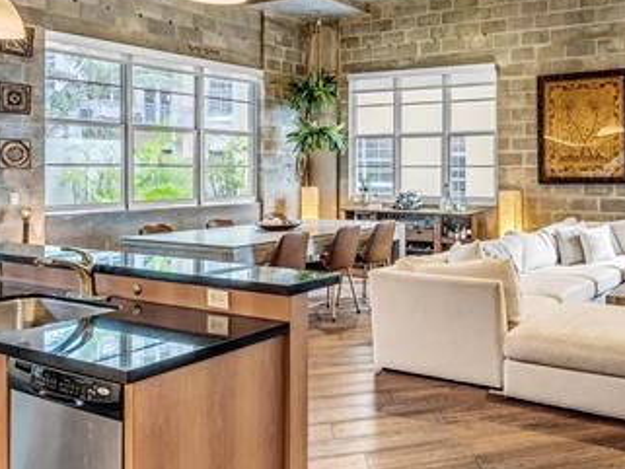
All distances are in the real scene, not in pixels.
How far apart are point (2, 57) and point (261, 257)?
2.83 m

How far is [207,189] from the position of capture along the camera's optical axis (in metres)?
8.13

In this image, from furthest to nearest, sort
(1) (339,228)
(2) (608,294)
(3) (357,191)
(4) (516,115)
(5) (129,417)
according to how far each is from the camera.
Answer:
(3) (357,191), (4) (516,115), (1) (339,228), (2) (608,294), (5) (129,417)

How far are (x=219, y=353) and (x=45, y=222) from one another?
5.03m

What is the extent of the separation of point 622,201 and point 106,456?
243 inches

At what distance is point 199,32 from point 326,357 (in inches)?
180

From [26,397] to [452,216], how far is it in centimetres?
595

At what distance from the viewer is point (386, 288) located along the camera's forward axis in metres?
4.16

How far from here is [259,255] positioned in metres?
5.48

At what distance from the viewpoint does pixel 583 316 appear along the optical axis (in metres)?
3.61

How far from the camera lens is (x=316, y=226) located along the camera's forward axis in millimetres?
6444

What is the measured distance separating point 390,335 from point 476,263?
29.6 inches

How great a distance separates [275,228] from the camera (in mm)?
6110

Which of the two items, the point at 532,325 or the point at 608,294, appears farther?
the point at 608,294

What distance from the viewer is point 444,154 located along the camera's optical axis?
814 centimetres

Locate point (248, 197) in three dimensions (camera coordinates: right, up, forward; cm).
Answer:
(-71, 51, 857)

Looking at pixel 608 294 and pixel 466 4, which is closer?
pixel 608 294

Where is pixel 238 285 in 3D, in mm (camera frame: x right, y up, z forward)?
(-223, -164, 2380)

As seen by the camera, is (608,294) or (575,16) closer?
(608,294)

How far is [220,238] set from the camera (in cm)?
572

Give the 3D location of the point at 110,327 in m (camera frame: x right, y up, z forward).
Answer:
(-0.64, -0.30, 2.44)

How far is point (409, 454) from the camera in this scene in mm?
3113

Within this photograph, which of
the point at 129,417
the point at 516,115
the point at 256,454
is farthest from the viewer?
the point at 516,115
